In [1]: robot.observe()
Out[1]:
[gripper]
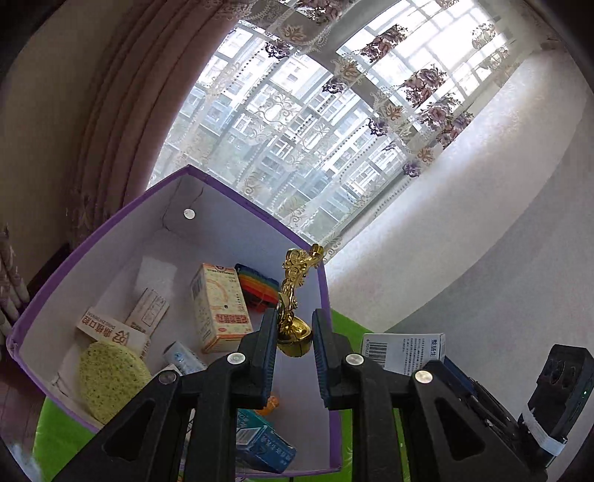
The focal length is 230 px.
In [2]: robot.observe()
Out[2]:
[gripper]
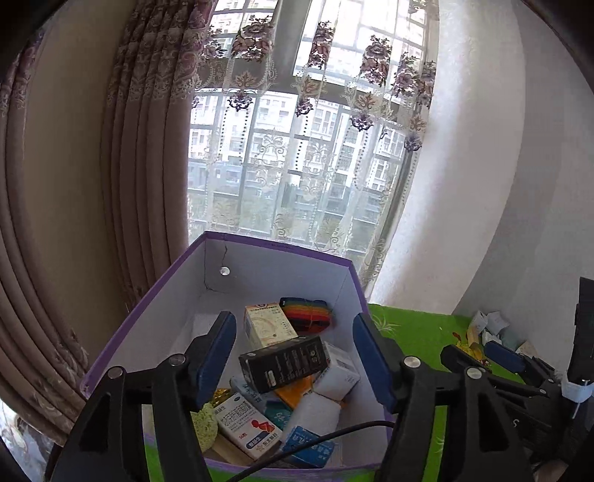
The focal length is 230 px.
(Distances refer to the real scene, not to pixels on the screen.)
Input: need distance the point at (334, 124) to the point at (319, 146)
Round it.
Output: 8 cm
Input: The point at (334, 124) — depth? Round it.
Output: 59 cm
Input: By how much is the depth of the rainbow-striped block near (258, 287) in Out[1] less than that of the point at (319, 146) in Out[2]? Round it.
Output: 31 cm
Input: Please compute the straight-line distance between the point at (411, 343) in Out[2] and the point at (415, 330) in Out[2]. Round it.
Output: 5 cm
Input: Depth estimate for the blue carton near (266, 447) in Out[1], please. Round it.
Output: 11 cm
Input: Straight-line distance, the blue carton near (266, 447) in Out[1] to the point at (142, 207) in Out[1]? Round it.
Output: 23 cm
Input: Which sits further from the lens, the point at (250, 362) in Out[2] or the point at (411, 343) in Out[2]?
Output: the point at (411, 343) in Out[2]
